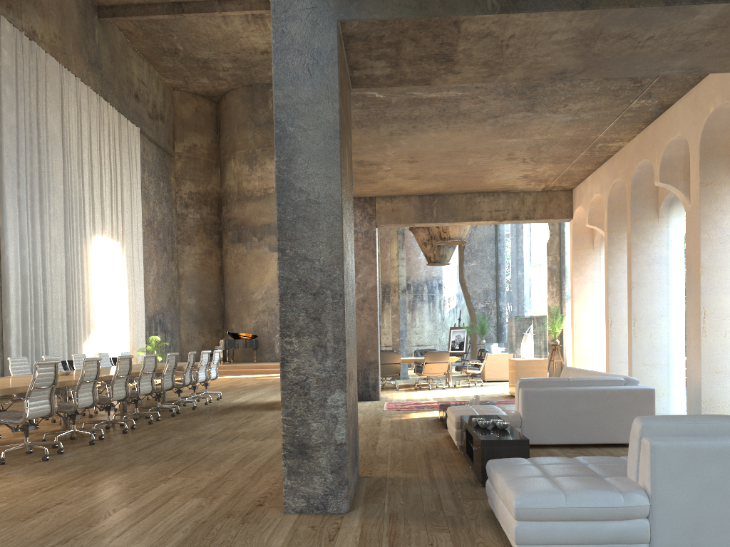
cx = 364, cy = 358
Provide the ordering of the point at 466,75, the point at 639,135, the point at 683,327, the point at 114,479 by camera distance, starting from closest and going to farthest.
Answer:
the point at 466,75 < the point at 114,479 < the point at 639,135 < the point at 683,327

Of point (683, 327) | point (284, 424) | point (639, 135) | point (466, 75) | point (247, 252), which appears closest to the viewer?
point (284, 424)

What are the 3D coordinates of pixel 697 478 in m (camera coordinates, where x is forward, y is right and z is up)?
(3.15, 1.67, -0.60)

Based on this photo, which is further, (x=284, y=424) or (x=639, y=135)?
(x=639, y=135)

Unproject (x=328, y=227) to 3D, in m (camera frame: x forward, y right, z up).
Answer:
(4.16, -0.24, 0.87)

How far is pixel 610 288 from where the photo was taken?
9768 millimetres

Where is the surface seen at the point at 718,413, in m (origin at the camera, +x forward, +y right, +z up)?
(6.84, 3.86, -0.60)

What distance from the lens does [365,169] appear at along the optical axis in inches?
390

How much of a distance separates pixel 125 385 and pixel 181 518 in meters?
4.92

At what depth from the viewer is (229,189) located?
85.8ft

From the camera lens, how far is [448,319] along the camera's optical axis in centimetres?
2557

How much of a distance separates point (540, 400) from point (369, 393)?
573 cm

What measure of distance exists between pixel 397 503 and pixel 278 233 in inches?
80.5

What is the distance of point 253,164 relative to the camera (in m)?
25.4

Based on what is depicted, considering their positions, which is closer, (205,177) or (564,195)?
(564,195)

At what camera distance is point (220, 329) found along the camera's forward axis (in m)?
27.2

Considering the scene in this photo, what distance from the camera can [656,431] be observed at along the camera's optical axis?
10.8ft

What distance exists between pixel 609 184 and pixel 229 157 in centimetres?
1972

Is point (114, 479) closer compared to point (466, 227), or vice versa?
point (114, 479)

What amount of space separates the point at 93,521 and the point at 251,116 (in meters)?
24.0

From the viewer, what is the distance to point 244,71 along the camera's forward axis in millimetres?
24026

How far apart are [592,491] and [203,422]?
22.7 ft

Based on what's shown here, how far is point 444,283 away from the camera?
2546 centimetres
